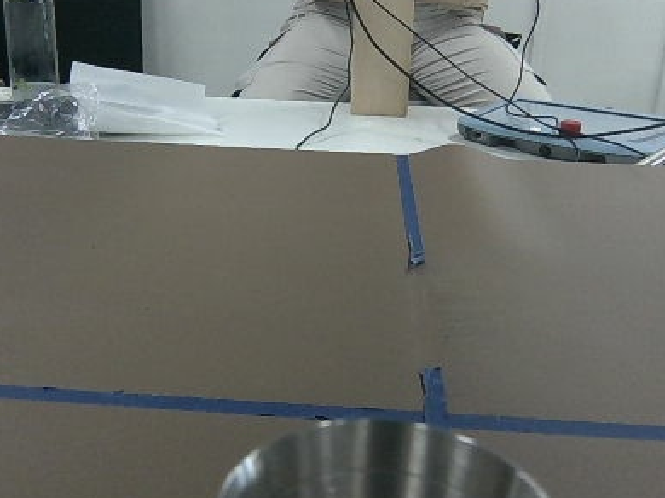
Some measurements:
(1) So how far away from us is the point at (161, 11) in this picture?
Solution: 2.506 meters
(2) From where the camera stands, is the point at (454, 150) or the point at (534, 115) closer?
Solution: the point at (454, 150)
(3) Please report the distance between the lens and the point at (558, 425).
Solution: 0.335 meters
